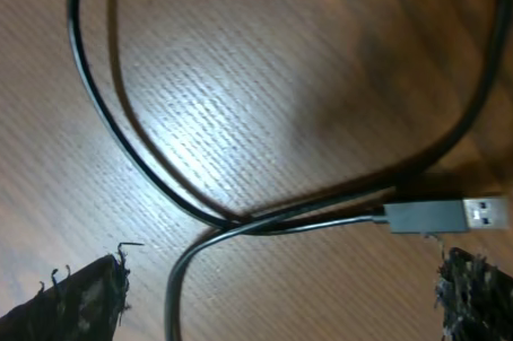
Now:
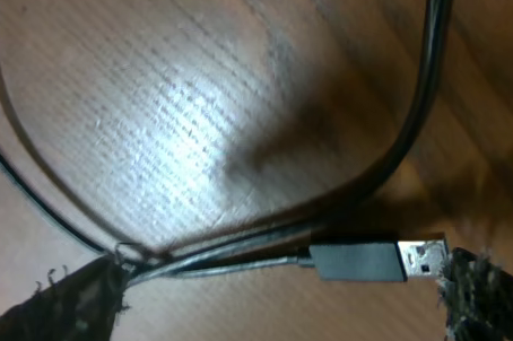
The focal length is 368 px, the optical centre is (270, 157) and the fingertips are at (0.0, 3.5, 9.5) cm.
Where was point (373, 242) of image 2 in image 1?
[441, 200]
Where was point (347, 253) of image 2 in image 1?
[417, 210]
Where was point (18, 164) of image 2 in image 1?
[122, 135]
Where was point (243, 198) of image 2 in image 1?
[323, 165]
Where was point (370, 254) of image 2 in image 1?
[437, 210]
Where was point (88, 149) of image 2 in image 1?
[189, 123]
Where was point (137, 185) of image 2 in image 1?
[228, 155]
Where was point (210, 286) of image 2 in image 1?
[284, 243]
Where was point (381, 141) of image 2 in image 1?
[447, 118]
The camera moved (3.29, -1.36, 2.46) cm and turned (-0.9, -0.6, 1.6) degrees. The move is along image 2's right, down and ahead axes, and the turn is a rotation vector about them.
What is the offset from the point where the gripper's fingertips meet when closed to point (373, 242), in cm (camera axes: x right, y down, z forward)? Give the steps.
Match in image 1: (441, 200)
Lens distortion: small
Corrected for the turn = (441, 200) rotated by (0.9, 0.6, -1.6) degrees = (446, 189)
Disparity in x = 446 − 373 = 73 px
Pixels from centre = 446 − 270 = 176 px
Depth = (focal length × move right − pixels from centre × move ahead) ÷ disparity = (368 × 3.29 − 176 × 2.46) ÷ 73 = (1210.72 − 432.96) ÷ 73 = 777.76 ÷ 73 = 10.7 cm
Right of the camera = (x − centre x) × depth ÷ focal length = (373 − 270) × 10.7 ÷ 368 = 3.0 cm
Down from the camera = (y − centre y) × depth ÷ focal length = (242 − 157) × 10.7 ÷ 368 = 2.5 cm
Offset = (right, down, depth) − fingertips = (3.0, 2.5, 10.7) − (0.0, 3.5, 9.5) = (3.0, -1.0, 1.2) cm
Between the fingers? maybe
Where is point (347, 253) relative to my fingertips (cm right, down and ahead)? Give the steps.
Match in image 1: (417, 210)
Lens distortion: small
Corrected for the turn = (417, 210) rotated by (0.9, 0.6, -1.6) degrees = (423, 200)
Disparity in x = 423 − 347 = 76 px
Pixels from centre = 423 − 270 = 153 px
Depth = (focal length × move right − pixels from centre × move ahead) ÷ disparity = (368 × 3.29 − 153 × 2.46) ÷ 76 = (1210.72 − 376.38) ÷ 76 = 834.34 ÷ 76 = 11.0 cm
Right of the camera = (x − centre x) × depth ÷ focal length = (347 − 270) × 11.0 ÷ 368 = 2.3 cm
Down from the camera = (y − centre y) × depth ÷ focal length = (253 − 157) × 11.0 ÷ 368 = 2.9 cm
Offset = (right, down, depth) − fingertips = (2.3, 2.9, 11.0) − (0.0, 3.5, 9.5) = (2.3, -0.6, 1.5) cm
Between the fingers? no
